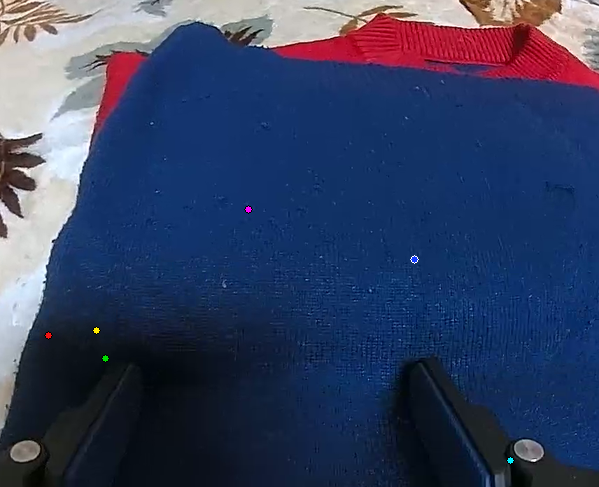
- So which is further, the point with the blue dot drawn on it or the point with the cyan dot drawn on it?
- The point with the blue dot drawn on it, by depth.
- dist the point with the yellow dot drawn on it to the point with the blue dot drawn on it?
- 92 millimetres or so.
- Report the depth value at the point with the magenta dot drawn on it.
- That's 132 millimetres.
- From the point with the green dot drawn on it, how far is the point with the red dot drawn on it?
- Approximately 20 millimetres.
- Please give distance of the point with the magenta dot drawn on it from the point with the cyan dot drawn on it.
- Close to 100 millimetres.
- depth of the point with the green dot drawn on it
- 104 millimetres, roughly.
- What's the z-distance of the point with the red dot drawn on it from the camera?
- Its depth is about 105 millimetres.
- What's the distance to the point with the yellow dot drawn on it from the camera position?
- Looks like 106 millimetres.
